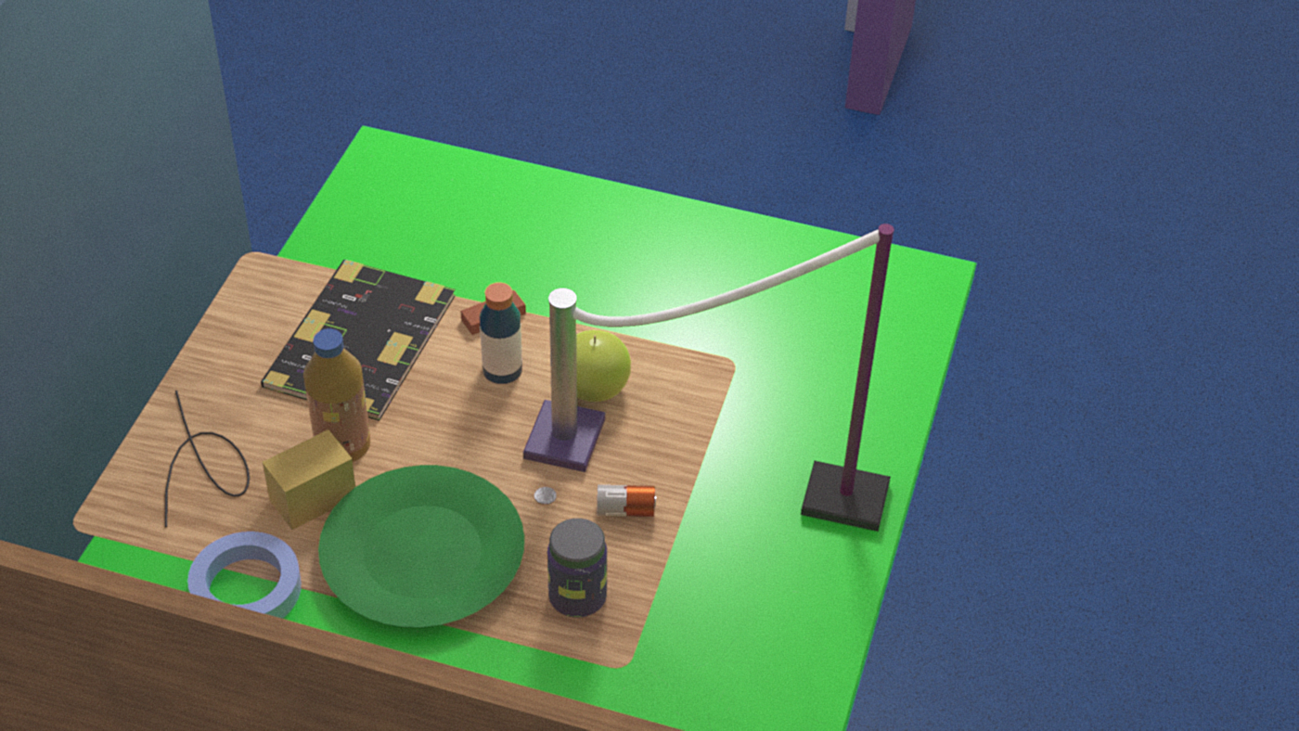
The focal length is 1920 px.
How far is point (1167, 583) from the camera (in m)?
3.15
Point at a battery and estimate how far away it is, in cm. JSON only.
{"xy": [626, 500], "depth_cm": 202.0}
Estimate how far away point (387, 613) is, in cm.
193.2
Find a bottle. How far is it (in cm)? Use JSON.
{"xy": [337, 394], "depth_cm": 200.5}
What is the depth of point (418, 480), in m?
2.05
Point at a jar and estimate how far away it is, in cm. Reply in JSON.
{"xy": [577, 568], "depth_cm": 188.8}
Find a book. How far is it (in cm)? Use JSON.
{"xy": [369, 328], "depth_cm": 221.2}
